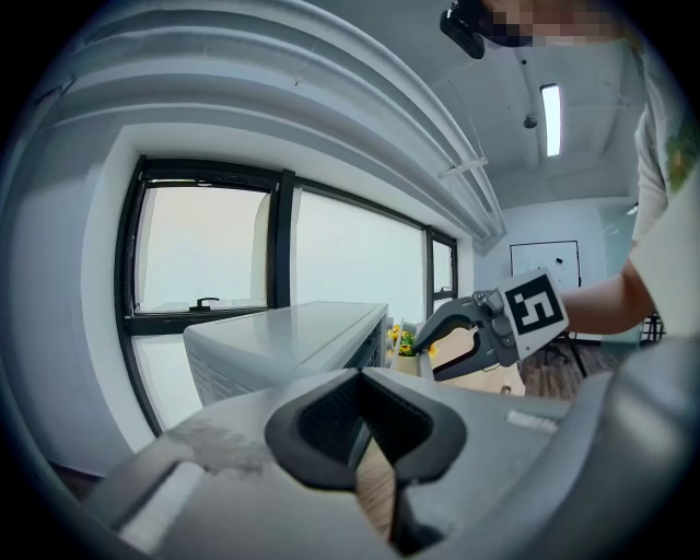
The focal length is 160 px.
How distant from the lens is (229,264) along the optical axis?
79.2 centimetres

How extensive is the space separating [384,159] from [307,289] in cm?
106.1

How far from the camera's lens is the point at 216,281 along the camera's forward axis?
753 millimetres

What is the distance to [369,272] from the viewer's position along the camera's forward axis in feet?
4.52

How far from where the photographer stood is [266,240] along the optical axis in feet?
2.88

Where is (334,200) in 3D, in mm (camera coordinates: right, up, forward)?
(-131, 619, 1158)

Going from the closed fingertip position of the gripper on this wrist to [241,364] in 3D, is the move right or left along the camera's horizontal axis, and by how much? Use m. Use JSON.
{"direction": "left", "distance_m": 0.112}

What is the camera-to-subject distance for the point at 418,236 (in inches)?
70.81

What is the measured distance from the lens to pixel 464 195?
1.39 meters

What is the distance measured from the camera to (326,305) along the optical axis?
45.7 cm

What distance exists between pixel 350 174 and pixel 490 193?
1.45m

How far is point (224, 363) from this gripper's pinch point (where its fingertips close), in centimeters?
14.8

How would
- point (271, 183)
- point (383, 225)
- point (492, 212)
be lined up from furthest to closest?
point (492, 212), point (383, 225), point (271, 183)

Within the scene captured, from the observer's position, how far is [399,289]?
1615 mm

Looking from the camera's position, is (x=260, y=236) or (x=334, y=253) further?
(x=334, y=253)

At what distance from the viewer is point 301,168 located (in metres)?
0.86

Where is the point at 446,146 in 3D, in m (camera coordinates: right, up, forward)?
(0.659, 0.951, 0.853)

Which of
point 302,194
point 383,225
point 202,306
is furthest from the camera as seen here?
point 383,225

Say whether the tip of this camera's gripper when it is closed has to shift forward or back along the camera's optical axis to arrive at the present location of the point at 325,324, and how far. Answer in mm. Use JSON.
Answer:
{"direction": "forward", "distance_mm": 146}

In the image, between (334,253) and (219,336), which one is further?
(334,253)

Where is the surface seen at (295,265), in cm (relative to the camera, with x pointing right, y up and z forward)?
(-35.0, 11.2, 100.3)

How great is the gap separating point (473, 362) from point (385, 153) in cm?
130.5

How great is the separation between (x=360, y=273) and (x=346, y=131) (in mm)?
1001

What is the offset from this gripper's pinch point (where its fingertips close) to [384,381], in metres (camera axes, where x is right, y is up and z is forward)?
(0.012, -0.005, -0.021)

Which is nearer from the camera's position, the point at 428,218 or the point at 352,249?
the point at 352,249

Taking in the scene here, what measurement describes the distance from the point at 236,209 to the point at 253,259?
1.017ft

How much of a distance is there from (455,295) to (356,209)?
6.802 feet
